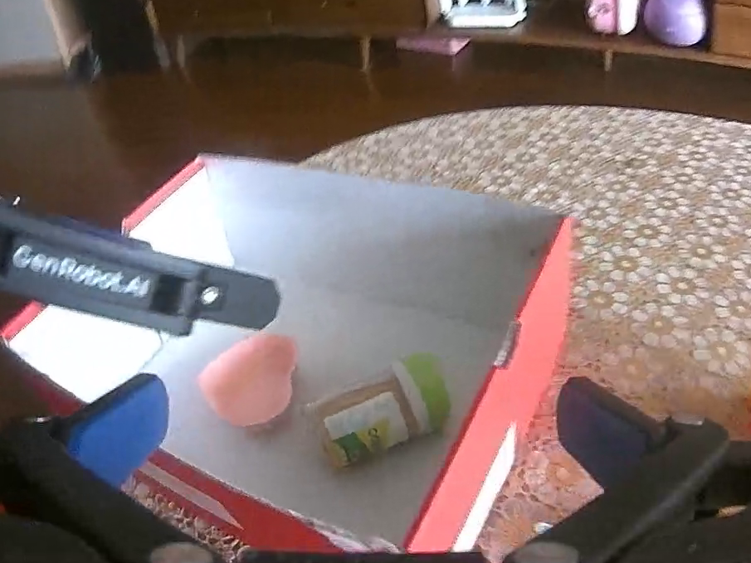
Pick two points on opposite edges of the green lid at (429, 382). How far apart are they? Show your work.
Physical span ≈ 4.3 cm
Edges: (416, 353), (446, 421)
Span in pixels = sqrt((446 - 416)^2 + (421 - 353)^2) = 74 px
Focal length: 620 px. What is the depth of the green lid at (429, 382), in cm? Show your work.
Distance = focal length * physical span / span in pixels = 620 * 4.3 / 74 = 36.0 cm
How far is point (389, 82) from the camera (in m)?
1.96
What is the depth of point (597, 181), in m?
0.53
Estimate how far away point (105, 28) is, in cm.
243.7
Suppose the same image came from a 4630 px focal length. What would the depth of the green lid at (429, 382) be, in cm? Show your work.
Distance = focal length * physical span / span in pixels = 4630 * 4.3 / 74 = 269.0 cm
